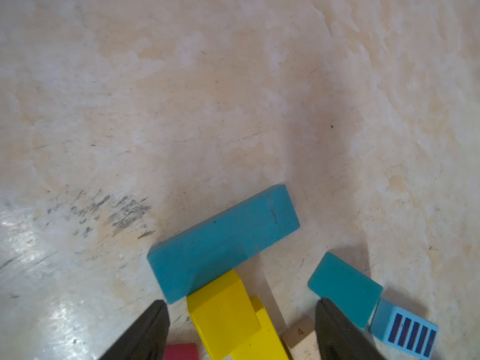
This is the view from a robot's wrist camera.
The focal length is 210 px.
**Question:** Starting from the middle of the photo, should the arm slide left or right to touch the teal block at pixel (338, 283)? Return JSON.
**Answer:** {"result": "right"}

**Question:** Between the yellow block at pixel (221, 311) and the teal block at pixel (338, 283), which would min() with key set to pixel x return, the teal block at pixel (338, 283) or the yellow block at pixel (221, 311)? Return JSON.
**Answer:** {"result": "the yellow block"}

